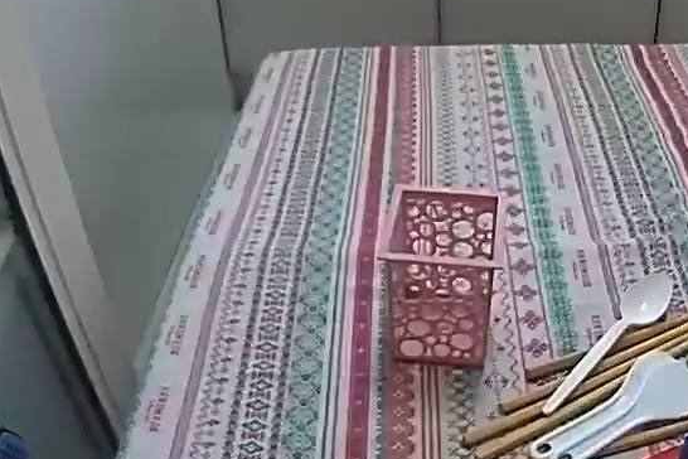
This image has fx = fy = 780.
The breadth of the pink lattice holder is about 6.8 centimetres.
In the real world, the longest dimension of the pink lattice holder is about 12.3 centimetres.
distance from the white spoon seen at <658, 390> to the pink lattice holder seen at <427, 315> is roughly 17.1 centimetres
Relative to the camera, the white spoon seen at <658, 390> sits at a depth of 50.1 centimetres.
